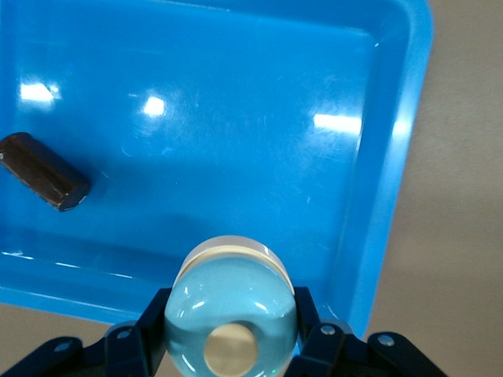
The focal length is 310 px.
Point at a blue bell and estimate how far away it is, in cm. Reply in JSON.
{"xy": [233, 305], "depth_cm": 11.8}
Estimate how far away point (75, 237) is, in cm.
25.4
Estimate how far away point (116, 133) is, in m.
0.239
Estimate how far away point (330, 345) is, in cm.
10.4
